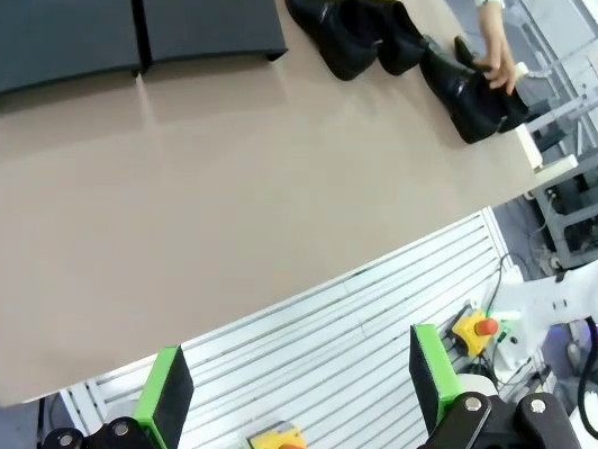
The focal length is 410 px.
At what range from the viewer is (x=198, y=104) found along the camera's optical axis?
1.879ft

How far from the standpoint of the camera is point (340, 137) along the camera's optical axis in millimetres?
674

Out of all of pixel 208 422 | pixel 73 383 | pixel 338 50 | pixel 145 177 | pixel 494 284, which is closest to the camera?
pixel 73 383

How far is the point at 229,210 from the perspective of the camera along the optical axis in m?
0.551

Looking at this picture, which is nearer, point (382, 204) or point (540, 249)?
point (382, 204)

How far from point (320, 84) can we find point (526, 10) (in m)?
4.096

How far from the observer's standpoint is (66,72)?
42.9 centimetres

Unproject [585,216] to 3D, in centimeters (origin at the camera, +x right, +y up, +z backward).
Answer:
(178.6, 5.4, -212.2)

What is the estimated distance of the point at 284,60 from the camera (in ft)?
2.193

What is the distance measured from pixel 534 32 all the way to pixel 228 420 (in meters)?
4.400

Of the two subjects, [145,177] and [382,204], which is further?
[382,204]

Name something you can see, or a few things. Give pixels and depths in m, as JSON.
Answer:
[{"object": "white slatted panel", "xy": [359, 325], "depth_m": 0.755}]

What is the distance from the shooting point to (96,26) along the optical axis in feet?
1.464

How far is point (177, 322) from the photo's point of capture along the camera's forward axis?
1.571 ft

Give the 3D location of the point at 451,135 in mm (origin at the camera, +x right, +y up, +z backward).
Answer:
(325, 189, -819)

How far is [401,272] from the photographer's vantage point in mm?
834

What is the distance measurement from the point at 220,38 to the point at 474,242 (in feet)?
2.506

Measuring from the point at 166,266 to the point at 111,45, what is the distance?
11.68 inches
